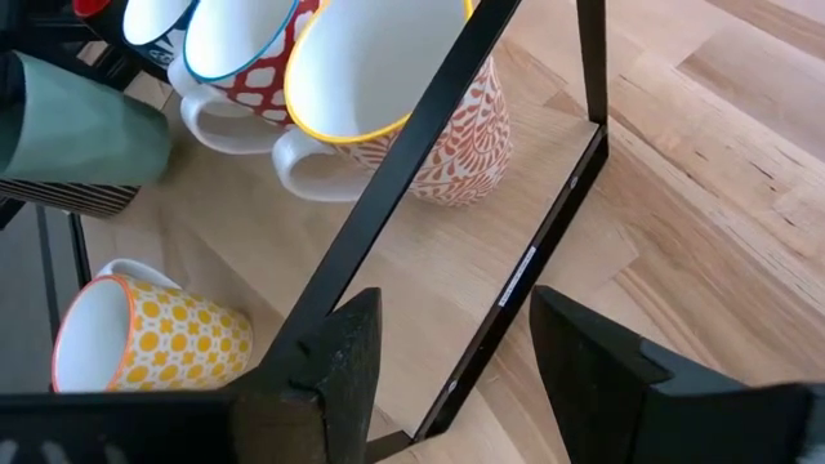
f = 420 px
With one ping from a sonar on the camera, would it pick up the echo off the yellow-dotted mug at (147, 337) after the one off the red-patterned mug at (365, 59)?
Yes

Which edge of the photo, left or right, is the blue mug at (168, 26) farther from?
Right

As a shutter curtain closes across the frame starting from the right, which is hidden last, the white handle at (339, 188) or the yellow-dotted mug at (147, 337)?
The yellow-dotted mug

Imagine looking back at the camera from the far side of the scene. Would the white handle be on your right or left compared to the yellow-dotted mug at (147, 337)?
Left

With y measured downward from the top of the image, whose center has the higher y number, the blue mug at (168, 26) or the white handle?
The white handle

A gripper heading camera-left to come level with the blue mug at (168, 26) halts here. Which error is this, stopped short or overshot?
Stopped short

